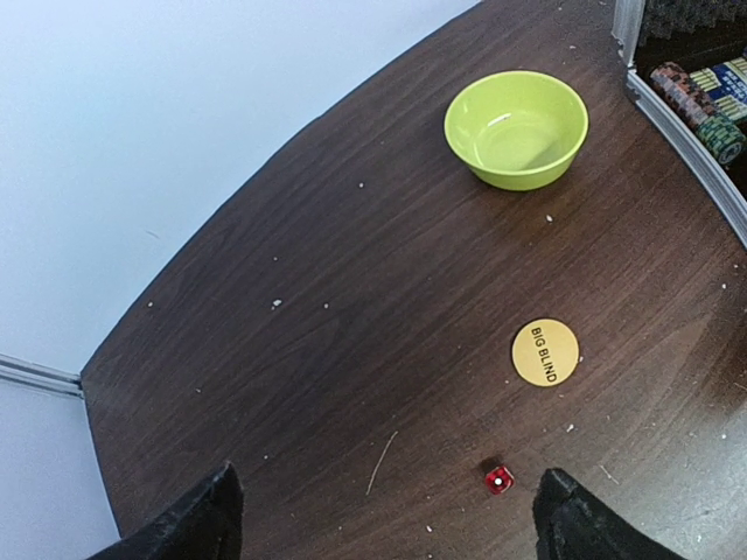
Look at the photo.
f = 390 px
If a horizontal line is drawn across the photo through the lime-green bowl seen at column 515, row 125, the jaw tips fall below it.
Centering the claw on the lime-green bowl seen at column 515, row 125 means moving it 0.11 m right and 0.09 m up.
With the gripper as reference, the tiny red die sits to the right.
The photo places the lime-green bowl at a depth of 0.31 m.
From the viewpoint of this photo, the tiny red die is 0.23 m away.
